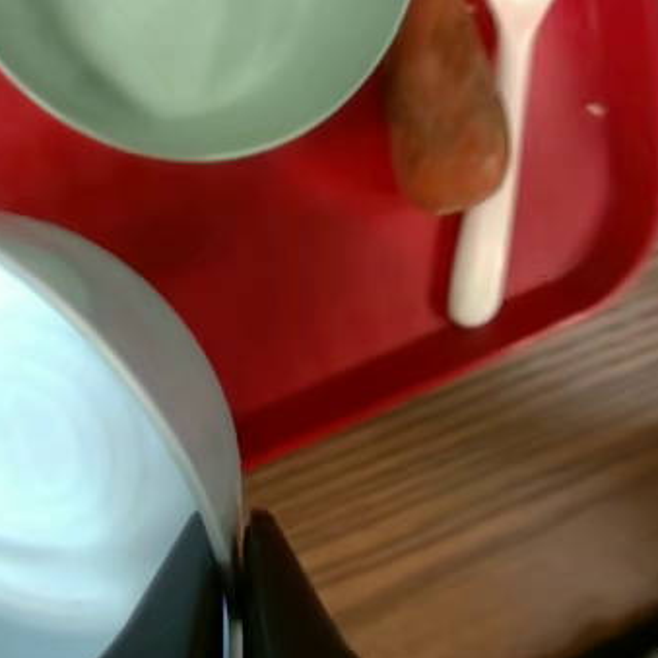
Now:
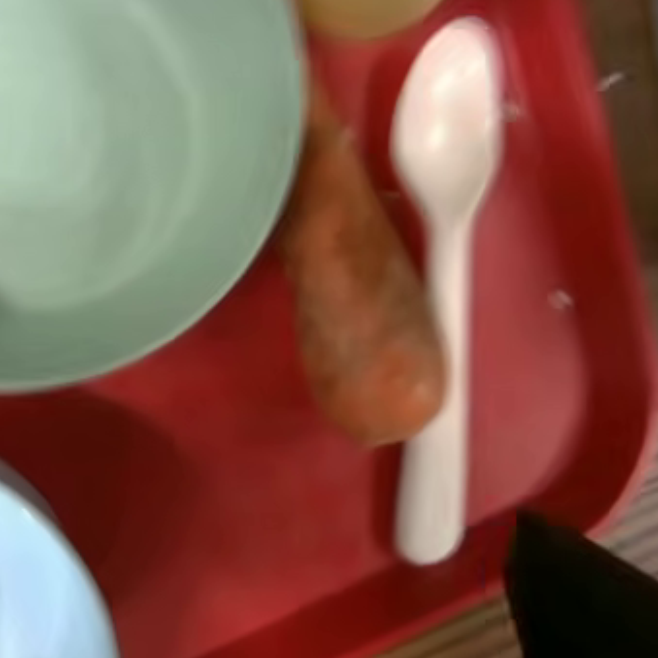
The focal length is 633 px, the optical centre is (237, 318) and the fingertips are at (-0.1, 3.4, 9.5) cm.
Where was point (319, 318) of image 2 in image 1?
[411, 101]
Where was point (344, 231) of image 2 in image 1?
[440, 26]
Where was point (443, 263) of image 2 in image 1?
[509, 68]
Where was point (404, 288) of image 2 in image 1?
[482, 77]
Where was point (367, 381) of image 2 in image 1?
[446, 155]
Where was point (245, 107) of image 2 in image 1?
out of view
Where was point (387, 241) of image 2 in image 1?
[471, 38]
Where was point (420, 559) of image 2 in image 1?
[466, 321]
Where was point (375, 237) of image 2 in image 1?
[463, 33]
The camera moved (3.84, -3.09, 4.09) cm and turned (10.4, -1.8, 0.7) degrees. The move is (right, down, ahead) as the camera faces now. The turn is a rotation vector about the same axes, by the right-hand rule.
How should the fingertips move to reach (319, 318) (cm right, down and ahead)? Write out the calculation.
In image 1: (411, 101)
Lens distortion: small
Corrected for the turn = (411, 101) rotated by (-10.4, 1.8, -0.7) degrees = (423, 220)
Parallax in x = 423 - 319 = 104 px
Pixels from centre = 423 - 237 = 186 px
Depth = (focal length * move right - pixels from centre * move ahead) / parallax = (633 * 3.84 - 186 * 4.09) / 104 = (2430.72 - 760.74) / 104 = 1669.98 / 104 = 16.1 cm
Right of the camera = (x - centre x) * depth / focal length = (319 - 237) * 16.1 / 633 = 2.1 cm
Down from the camera = (y - centre y) * depth / focal length = (318 - 318) * 16.1 / 633 = 0.0 cm
Offset = (right, down, depth) - fingertips = (2.1, 0.0, 16.1) - (-0.1, 3.4, 9.5) = (2.2, -3.4, 6.6) cm
Would closing now pinch that exact spot? no
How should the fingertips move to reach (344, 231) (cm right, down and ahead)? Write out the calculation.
In image 1: (440, 26)
Lens distortion: small
Corrected for the turn = (440, 26) rotated by (-10.4, 1.8, -0.7) degrees = (446, 151)
Parallax in x = 446 - 344 = 102 px
Pixels from centre = 446 - 237 = 209 px
Depth = (focal length * move right - pixels from centre * move ahead) / parallax = (633 * 3.84 - 209 * 4.09) / 102 = (2430.72 - 854.81) / 102 = 1575.91 / 102 = 15.5 cm
Right of the camera = (x - centre x) * depth / focal length = (344 - 237) * 15.5 / 633 = 2.6 cm
Down from the camera = (y - centre y) * depth / focal length = (231 - 318) * 15.5 / 633 = -2.1 cm
Offset = (right, down, depth) - fingertips = (2.6, -2.1, 15.5) - (-0.1, 3.4, 9.5) = (2.7, -5.5, 6.0) cm
Would closing now pinch that exact spot? no
